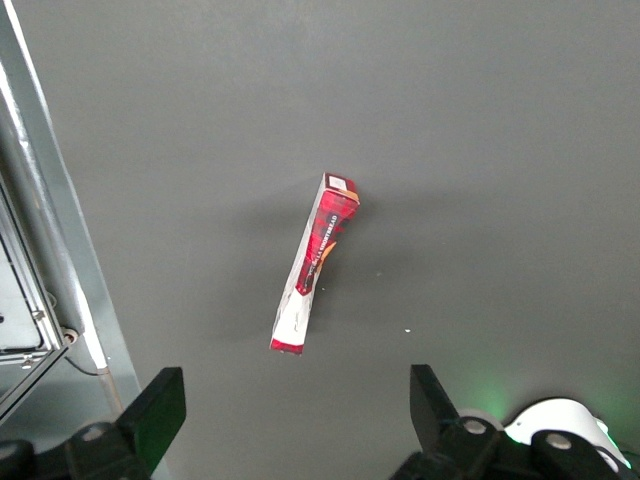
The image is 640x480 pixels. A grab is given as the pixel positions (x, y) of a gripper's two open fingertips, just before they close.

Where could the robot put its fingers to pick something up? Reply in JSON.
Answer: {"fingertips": [[289, 265], [325, 276]]}

